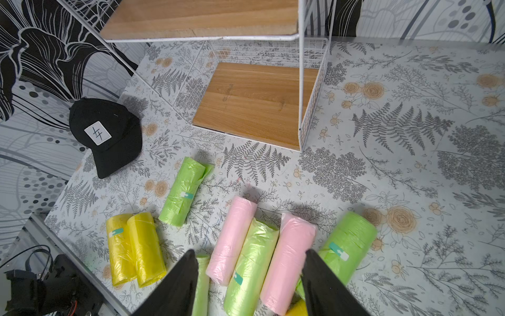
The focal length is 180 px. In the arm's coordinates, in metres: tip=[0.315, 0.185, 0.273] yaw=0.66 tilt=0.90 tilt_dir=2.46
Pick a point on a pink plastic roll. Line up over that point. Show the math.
Pink plastic roll: at (242, 208)
Where the gripper would land: (288, 246)
Offset right in the picture ~ -0.078 m
Offset up in the picture ~ 0.058 m
Picture right, in the arm's axes = (cos(yaw), sin(yaw)) = (cos(0.66), sin(0.66)) = (0.790, 0.613)
Picture up, in the arm's axes = (-sin(yaw), cos(yaw)) = (-0.613, 0.790)
Move = offset right * picture right + offset up * picture up = -0.078 * (0.790, 0.613) + 0.058 * (-0.613, 0.790) = (-0.097, -0.002) m
New position = tip + move = (0.315, 0.185) + (-0.097, -0.002) = (0.218, 0.183) m
Length of the move = sqrt((-0.097)**2 + (-0.002)**2) = 0.097 m
Lined up already (within 0.02 m)? 0.097 >= 0.02, so no
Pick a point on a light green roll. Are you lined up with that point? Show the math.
Light green roll: at (342, 252)
Where the gripper would land: (288, 246)
Offset right in the picture ~ 0.079 m
Offset up in the picture ~ -0.007 m
Picture right, in the arm's axes = (cos(yaw), sin(yaw)) = (cos(0.66), sin(0.66)) = (0.790, 0.613)
Picture up, in the arm's axes = (-sin(yaw), cos(yaw)) = (-0.613, 0.790)
Move = offset right * picture right + offset up * picture up = 0.079 * (0.790, 0.613) + (-0.007) * (-0.613, 0.790) = (0.067, 0.043) m
New position = tip + move = (0.315, 0.185) + (0.067, 0.043) = (0.382, 0.228) m
Length of the move = sqrt(0.067**2 + 0.043**2) = 0.080 m
Lined up (within 0.02 m)? 0.080 >= 0.02, so no
